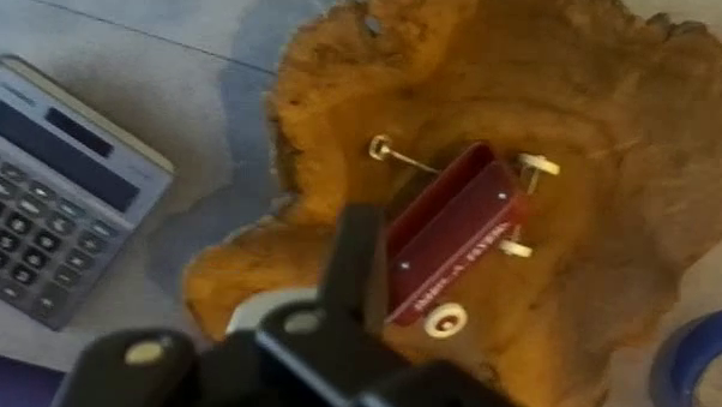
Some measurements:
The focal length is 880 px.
By my estimate, the brown wooden tray at [643, 117] is 0.42 m from the camera.
Looking through the camera, the red toy wagon at [451, 239] is about 0.43 m away.
From the lens, the calculator at [37, 190] is about 0.48 m away.
